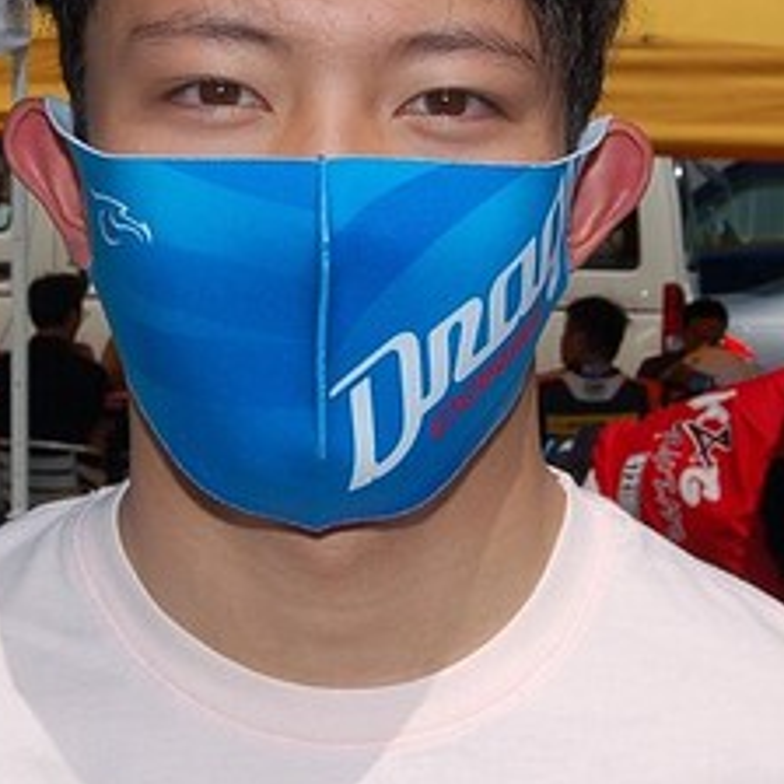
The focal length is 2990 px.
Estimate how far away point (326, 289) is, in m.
0.820
